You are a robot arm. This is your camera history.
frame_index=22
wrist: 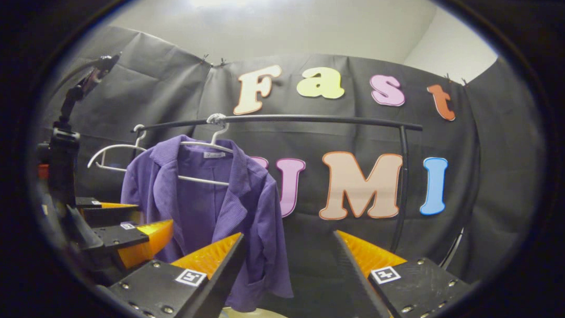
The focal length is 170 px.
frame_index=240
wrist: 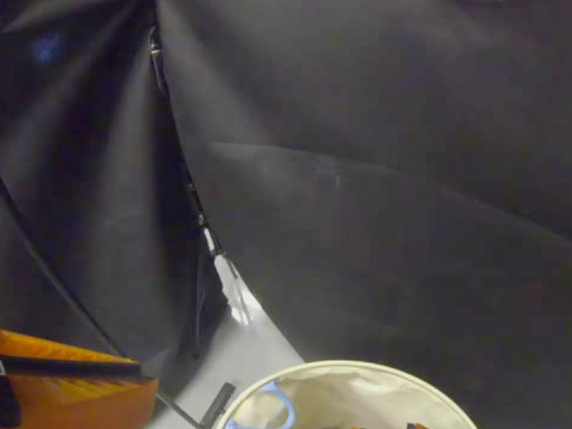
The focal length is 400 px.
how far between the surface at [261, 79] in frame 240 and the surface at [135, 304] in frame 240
50.9 centimeters

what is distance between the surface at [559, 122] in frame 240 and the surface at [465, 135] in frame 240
11.1 centimeters

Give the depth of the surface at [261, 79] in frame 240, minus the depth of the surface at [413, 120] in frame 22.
-11.0 centimeters

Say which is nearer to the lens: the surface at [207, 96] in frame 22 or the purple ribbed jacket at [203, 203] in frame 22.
the purple ribbed jacket at [203, 203] in frame 22

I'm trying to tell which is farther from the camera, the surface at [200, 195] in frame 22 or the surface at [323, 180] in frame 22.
the surface at [323, 180] in frame 22

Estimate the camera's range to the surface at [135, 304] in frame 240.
69.5 centimeters

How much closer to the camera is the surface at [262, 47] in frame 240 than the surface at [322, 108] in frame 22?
22.7 centimeters

